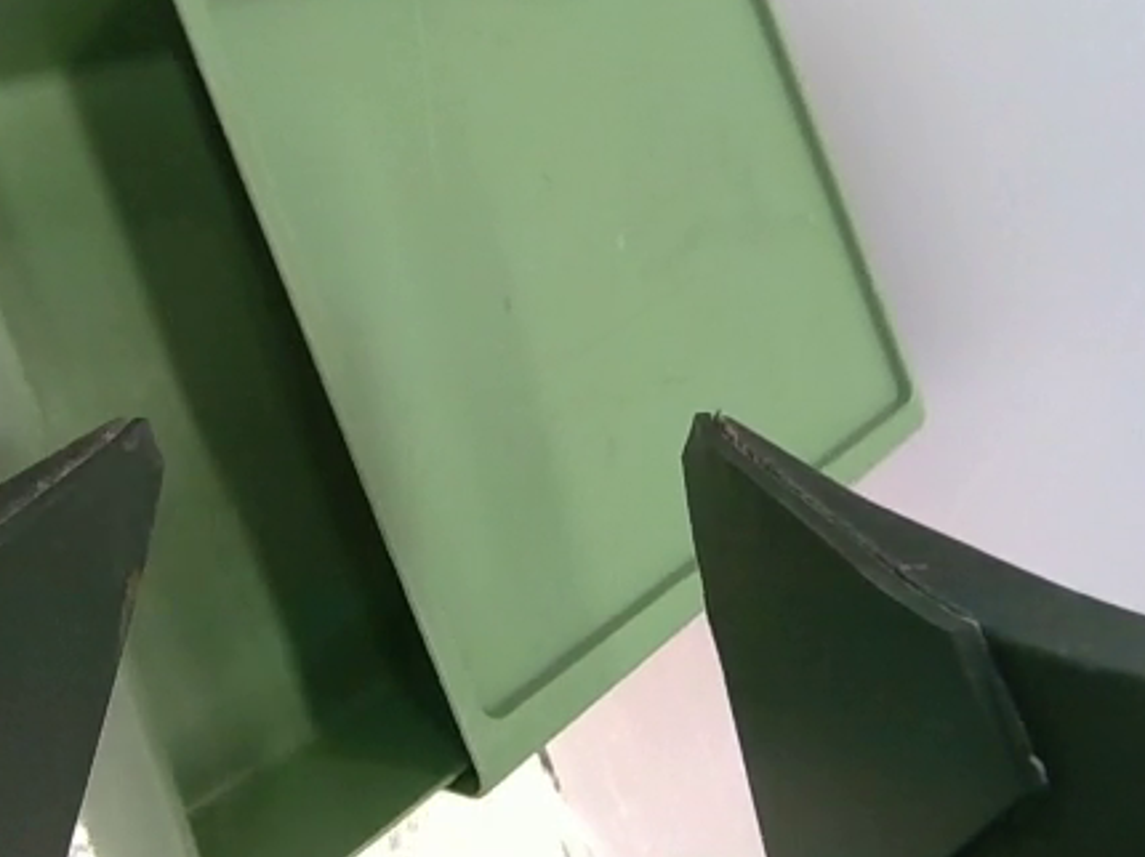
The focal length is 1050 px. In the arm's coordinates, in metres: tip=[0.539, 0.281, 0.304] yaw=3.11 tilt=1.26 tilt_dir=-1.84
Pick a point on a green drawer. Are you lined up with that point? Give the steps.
Green drawer: pixel (419, 208)
Where the gripper would land if lowered vertically: (232, 489)
Offset right in the picture ≈ 0.040 m
Offset up in the picture ≈ 0.065 m
Picture right, in the arm's axes = (cos(yaw), sin(yaw)) = (cos(3.11), sin(3.11)) = (-1.000, 0.032)
Picture up, in the arm's axes = (-sin(yaw), cos(yaw)) = (-0.032, -1.000)
Move = offset right × picture right + offset up × picture up = 0.040 × (-1.000, 0.032) + 0.065 × (-0.032, -1.000) = (-0.042, -0.064) m
Target = tip + move = (0.539, 0.281) + (-0.042, -0.064) = (0.497, 0.217) m
Distance to move = √((-0.042)² + (-0.064)²) = 0.077 m
Lined up (within 0.02 m)? 0.077 ≥ 0.02, so no
